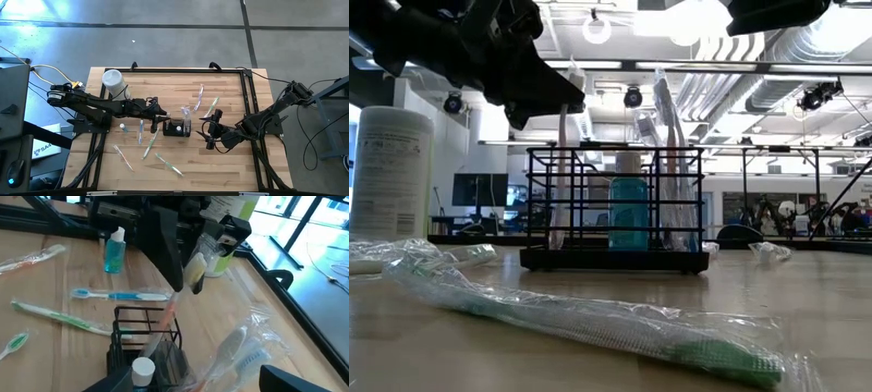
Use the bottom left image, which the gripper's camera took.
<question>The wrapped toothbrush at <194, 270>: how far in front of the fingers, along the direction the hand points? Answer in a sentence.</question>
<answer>Projected onto the approach axis, the distance from the fingertips to the wrapped toothbrush at <194, 270> comes to 15.5 centimeters.</answer>
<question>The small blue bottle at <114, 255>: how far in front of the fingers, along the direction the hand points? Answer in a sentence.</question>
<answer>Projected onto the approach axis, the distance from the fingertips to the small blue bottle at <114, 255> comes to 40.7 centimeters.</answer>
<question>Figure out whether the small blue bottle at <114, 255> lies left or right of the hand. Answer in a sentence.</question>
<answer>Aligning the TCP with the small blue bottle at <114, 255> requires a shift to the left.</answer>
